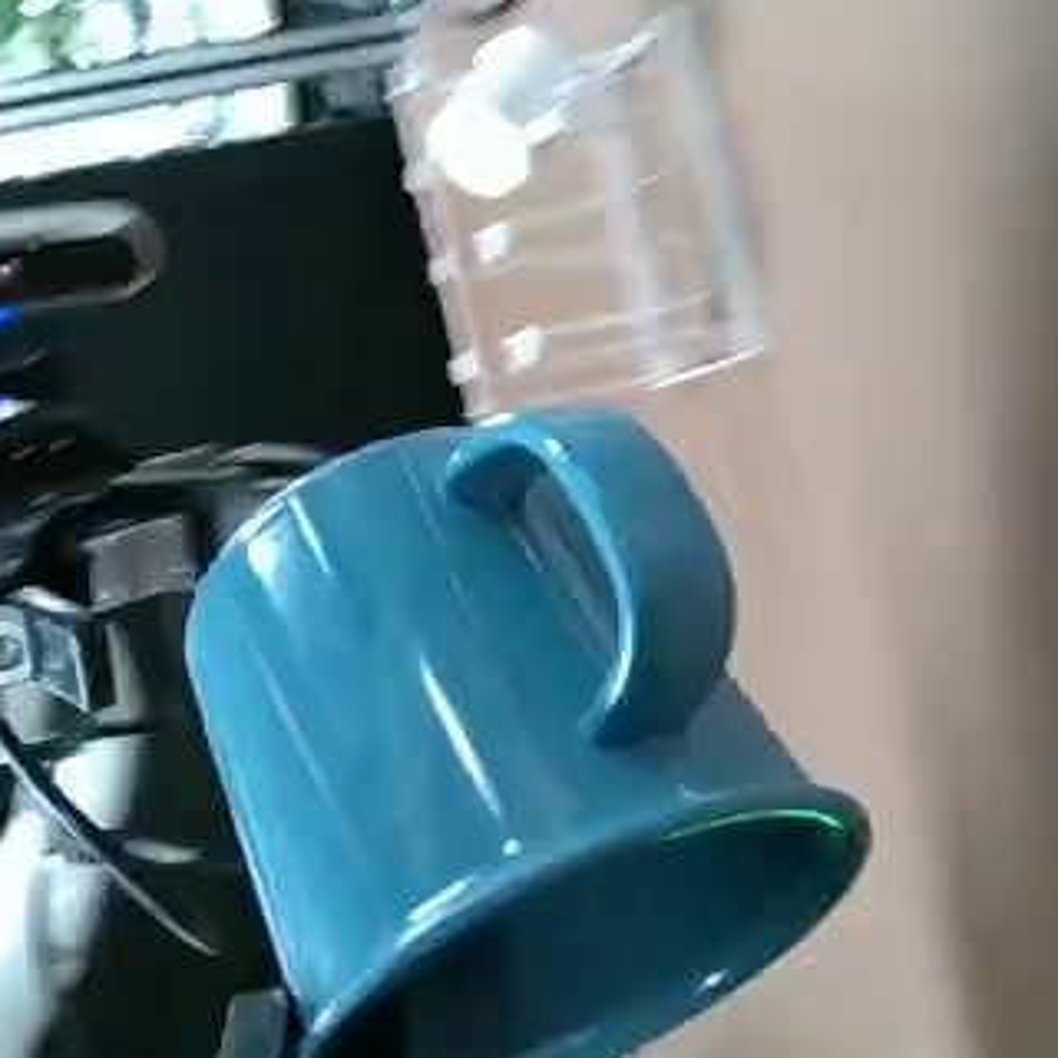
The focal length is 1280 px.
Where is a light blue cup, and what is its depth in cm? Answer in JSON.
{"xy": [530, 831], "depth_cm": 13.1}
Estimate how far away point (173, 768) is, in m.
0.335
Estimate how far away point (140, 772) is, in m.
0.358
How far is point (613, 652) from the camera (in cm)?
14.3
